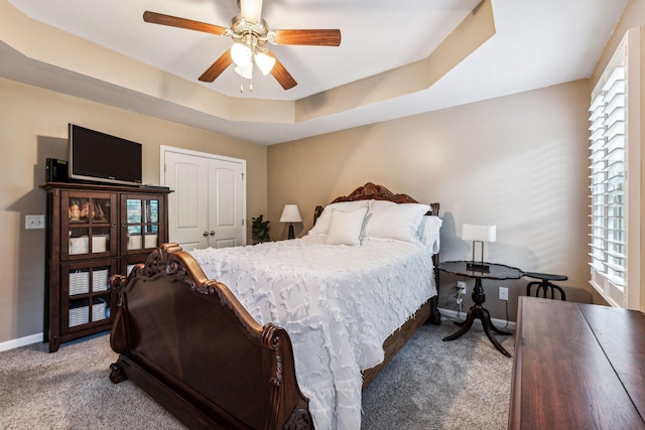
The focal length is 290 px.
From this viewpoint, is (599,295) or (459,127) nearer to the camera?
(599,295)

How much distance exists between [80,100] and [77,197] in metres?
1.10

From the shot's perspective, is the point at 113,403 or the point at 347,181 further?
the point at 347,181

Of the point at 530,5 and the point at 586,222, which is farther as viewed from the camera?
the point at 586,222

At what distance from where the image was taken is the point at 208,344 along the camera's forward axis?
4.65ft

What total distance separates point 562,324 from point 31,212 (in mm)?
3953

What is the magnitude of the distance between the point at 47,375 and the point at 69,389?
358 millimetres

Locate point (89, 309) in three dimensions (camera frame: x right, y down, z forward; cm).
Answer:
(-216, 88, 267)

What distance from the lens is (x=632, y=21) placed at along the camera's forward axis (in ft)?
5.39

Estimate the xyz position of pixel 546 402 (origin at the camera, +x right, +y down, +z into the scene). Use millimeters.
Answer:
(497, 415, 640)

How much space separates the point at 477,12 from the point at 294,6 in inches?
50.9

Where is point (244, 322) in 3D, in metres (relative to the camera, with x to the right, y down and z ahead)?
(-0.32, 0.44, 1.17)

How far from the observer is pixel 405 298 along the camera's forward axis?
7.06 ft

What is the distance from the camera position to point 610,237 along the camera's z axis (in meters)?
1.97

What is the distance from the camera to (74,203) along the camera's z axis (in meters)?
2.62

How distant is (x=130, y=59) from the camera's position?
8.87ft

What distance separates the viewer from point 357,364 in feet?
4.53

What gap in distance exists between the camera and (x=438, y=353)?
2.39 meters

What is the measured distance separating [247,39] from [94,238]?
2.29m

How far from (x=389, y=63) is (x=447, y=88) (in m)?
0.61

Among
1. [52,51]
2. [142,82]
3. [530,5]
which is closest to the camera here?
[530,5]

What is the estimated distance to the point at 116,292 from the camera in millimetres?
1976

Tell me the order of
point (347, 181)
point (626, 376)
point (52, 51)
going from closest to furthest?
point (626, 376) < point (52, 51) < point (347, 181)
